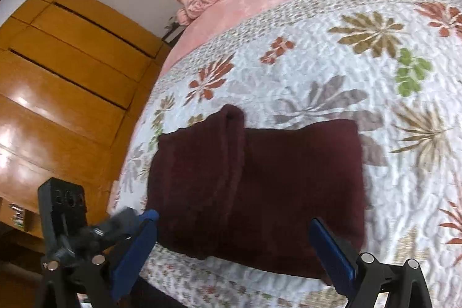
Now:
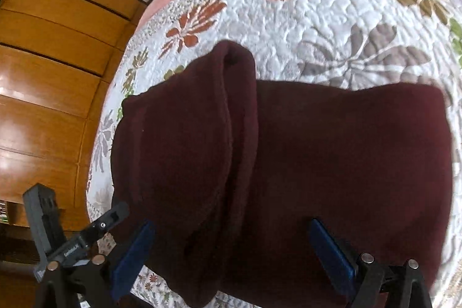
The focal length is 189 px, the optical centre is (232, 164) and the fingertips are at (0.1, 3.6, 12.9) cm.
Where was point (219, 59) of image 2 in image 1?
[223, 117]
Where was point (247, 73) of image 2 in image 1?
[239, 126]
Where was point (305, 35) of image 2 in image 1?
[281, 94]
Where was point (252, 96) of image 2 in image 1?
[241, 140]
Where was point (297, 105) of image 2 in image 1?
[268, 144]
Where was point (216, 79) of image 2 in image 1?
[221, 129]
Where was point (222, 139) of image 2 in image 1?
[220, 171]
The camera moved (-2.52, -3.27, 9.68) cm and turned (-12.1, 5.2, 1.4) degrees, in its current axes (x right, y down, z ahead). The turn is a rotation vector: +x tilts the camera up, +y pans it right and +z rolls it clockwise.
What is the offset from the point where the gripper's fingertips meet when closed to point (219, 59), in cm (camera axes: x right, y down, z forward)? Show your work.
Match in image 1: (223, 117)
Lens distortion: too large to triangulate
Depth by eye ≈ 14.3 cm
Right of the camera ≈ -1.1 cm
Down from the camera ≈ -8.9 cm
From the fingertips = (right, down, depth) − fingertips = (-1.1, -8.9, 14.3) − (0.1, 3.6, 12.9) = (-1.2, -12.5, 1.4) cm
Between the fingers? no
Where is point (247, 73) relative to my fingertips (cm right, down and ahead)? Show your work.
Match in image 1: (239, 126)
Lens distortion: small
Corrected for the turn = (239, 126) rotated by (12.1, -5.2, -1.4) degrees = (220, 82)
Shift in x = 220 − 247 = -27 px
Pixels from centre = 220 − 232 = -12 px
Depth = (focal length × move right − pixels from centre × move ahead) / shift = (189 × (-2.52) − (-12) × 9.68) / (-27) = (-476.28 − (-116.16)) / (-27) = -360.12 / (-27) = 13.3 cm
Right of the camera ≈ 1.2 cm
Down from the camera ≈ -7.0 cm
From the fingertips = (right, down, depth) − fingertips = (1.2, -7.0, 13.3) − (0.1, 3.6, 12.9) = (1.1, -10.6, 0.4) cm
Between the fingers? no
